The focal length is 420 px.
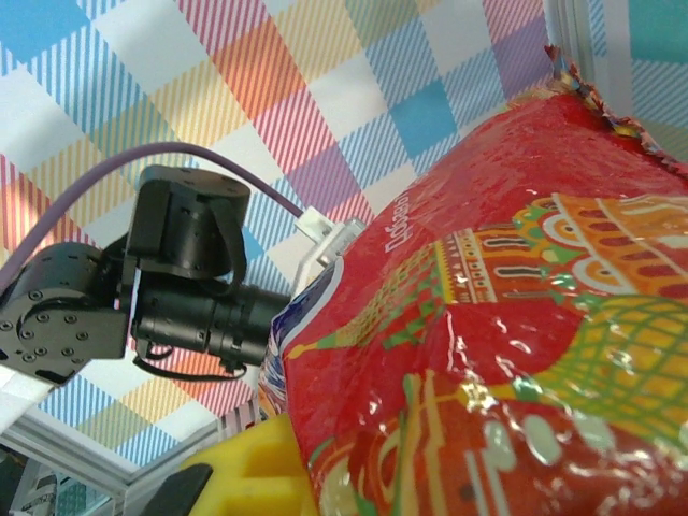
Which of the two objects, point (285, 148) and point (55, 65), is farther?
point (285, 148)

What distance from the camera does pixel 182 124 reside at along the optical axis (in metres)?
0.525

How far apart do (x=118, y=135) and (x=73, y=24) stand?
0.120 m

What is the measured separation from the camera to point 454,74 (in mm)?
603

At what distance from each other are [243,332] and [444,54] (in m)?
0.492

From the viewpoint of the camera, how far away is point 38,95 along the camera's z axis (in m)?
0.467

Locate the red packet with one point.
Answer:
(516, 323)

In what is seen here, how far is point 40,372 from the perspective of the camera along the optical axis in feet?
0.844

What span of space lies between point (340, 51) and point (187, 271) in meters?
0.399

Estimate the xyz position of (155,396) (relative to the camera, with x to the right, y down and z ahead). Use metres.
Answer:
(-0.313, 0.233, 0.716)

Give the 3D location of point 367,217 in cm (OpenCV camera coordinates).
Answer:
(4.5, -6.6, 67.2)

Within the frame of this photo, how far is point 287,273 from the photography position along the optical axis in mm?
676

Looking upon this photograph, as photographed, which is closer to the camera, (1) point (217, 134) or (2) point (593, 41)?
(1) point (217, 134)

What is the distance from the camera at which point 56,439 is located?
68.7 centimetres

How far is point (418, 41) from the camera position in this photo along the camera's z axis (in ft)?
1.852

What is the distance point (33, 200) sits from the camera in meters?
0.514

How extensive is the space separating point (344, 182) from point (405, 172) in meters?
0.100

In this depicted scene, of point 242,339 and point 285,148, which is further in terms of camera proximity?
point 285,148
